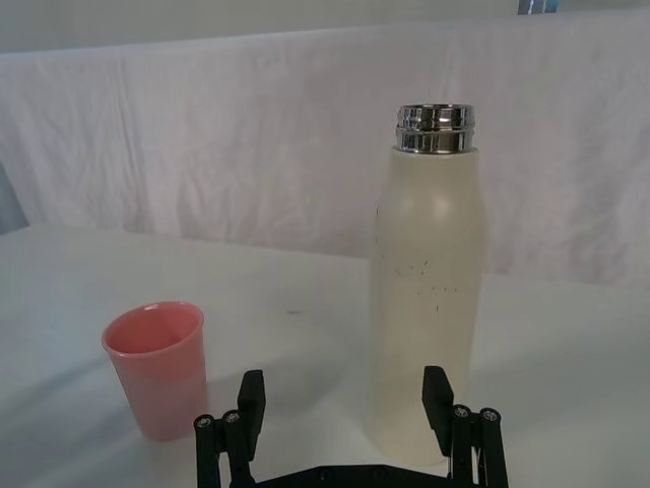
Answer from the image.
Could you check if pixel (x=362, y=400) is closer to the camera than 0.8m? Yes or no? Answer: yes
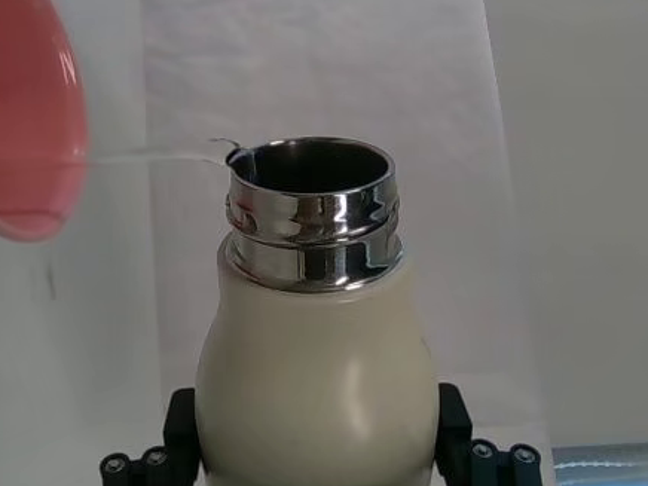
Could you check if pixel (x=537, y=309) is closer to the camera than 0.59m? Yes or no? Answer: no
